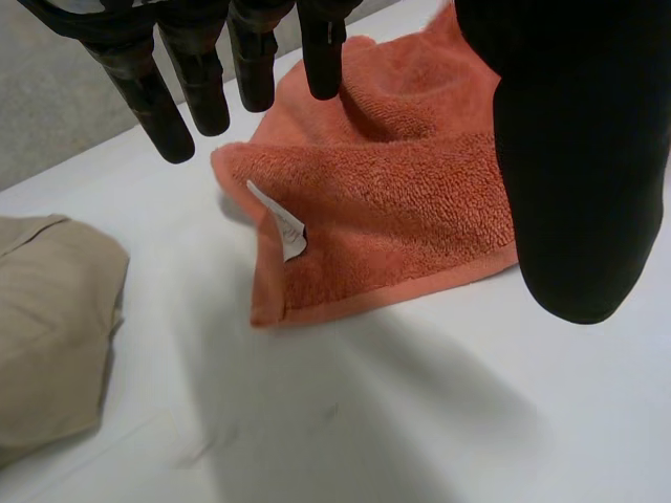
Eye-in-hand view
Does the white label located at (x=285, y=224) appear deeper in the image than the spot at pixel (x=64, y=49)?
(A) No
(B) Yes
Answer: A
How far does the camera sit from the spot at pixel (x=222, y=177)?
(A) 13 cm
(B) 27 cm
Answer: B
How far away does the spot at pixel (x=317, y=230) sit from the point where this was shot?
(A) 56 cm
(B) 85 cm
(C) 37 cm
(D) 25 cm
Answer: D
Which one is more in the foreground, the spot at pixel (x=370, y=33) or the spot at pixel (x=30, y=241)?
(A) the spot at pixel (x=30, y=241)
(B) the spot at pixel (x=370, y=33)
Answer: A
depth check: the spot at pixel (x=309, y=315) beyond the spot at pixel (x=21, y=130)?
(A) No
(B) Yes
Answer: A
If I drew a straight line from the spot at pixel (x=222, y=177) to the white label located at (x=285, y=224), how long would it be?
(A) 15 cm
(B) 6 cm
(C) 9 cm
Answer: B
